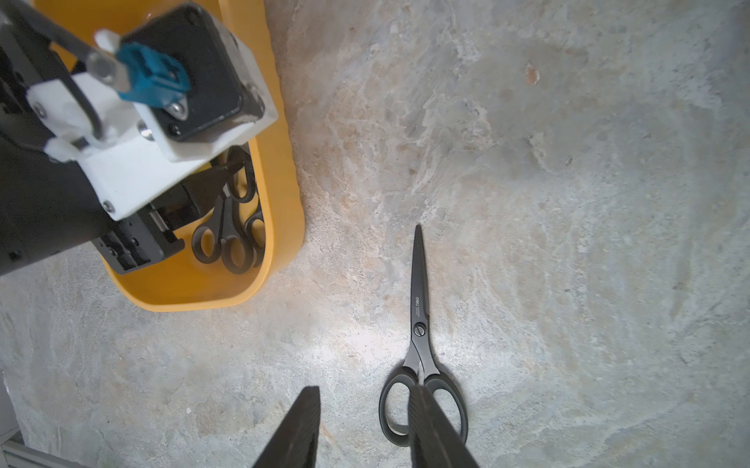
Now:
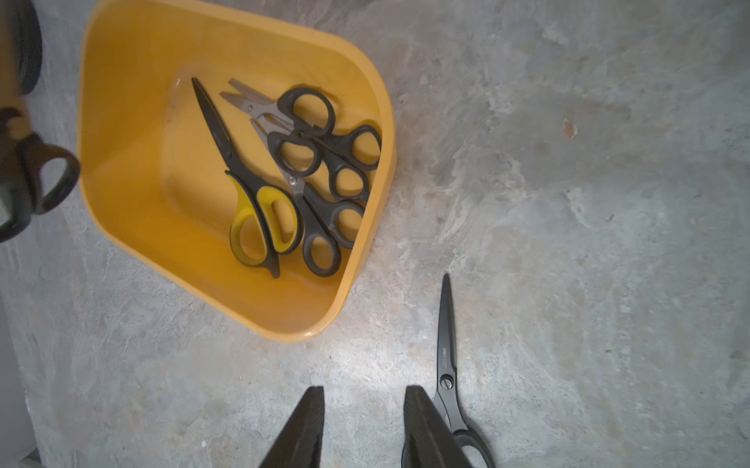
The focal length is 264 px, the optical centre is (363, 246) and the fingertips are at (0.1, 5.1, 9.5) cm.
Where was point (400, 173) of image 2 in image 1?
[373, 125]
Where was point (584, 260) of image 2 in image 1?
[546, 204]
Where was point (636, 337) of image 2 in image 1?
[592, 275]
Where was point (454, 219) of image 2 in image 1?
[425, 170]
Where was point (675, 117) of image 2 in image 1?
[629, 59]
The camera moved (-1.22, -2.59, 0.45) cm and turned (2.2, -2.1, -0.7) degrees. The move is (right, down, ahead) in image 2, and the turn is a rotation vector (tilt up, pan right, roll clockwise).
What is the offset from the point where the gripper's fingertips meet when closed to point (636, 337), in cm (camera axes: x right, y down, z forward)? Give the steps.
Same point in image 1: (592, 275)
Lens distortion: small, but non-square pixels can throw off triangulation
Estimated depth ≈ 16.1 cm
Right of the camera ≈ 16.8 cm
Down from the camera ≈ 5.2 cm
From the fingertips = (right, down, depth) - fingertips = (16.8, 5.2, 16.1) - (0.1, 5.1, 9.5) = (16.7, 0.1, 6.6) cm
Between the fingers? no
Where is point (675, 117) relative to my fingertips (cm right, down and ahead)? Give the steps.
Same point in image 1: (629, 59)
Lens distortion: small, but non-square pixels can throw off triangulation
Estimated depth ≈ 14.2 cm
Right of the camera ≈ 16.8 cm
Down from the camera ≈ -6.5 cm
From the fingertips = (right, down, depth) - fingertips = (16.8, -6.5, 14.2) - (0.1, 5.1, 9.5) = (16.7, -11.6, 4.7) cm
Between the fingers? no
